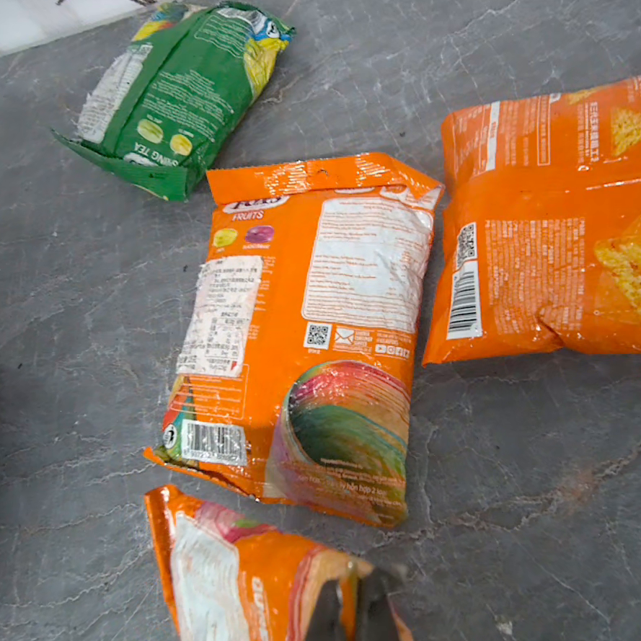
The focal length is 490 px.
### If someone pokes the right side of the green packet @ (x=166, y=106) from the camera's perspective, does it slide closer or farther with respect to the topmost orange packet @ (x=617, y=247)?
Farther.

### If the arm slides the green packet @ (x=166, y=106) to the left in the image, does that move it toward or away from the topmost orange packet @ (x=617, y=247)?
Away from.

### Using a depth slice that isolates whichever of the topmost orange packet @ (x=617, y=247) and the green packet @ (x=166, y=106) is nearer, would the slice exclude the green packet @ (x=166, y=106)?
Yes.

